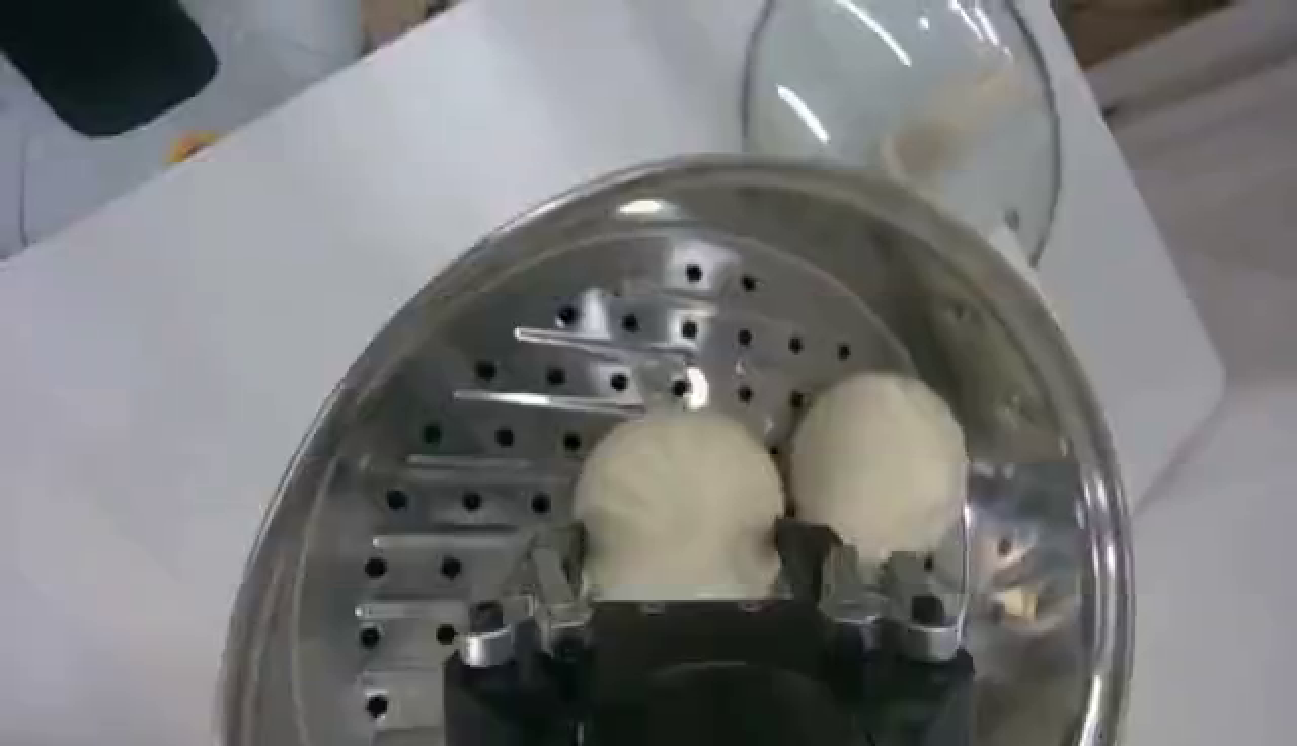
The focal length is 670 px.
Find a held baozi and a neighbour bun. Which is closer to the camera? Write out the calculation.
Held baozi: pixel (677, 491), depth ~ 19.0 cm
Neighbour bun: pixel (876, 459), depth ~ 25.2 cm
Depths: 19.0 < 25.2
Answer: held baozi
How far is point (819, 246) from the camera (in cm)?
26.6
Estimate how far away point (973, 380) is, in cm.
27.9
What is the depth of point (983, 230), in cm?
50.8
